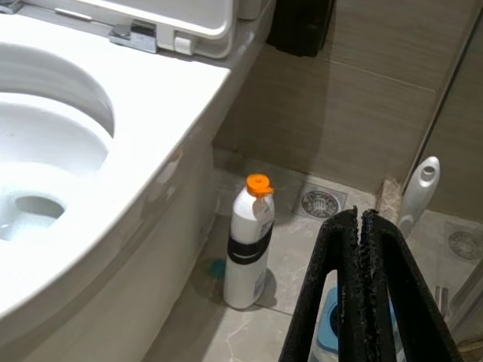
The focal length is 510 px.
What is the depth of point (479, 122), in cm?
91.0
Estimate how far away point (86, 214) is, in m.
0.45
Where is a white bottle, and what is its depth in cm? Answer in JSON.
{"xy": [248, 245], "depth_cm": 75.5}
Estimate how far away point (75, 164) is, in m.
0.64
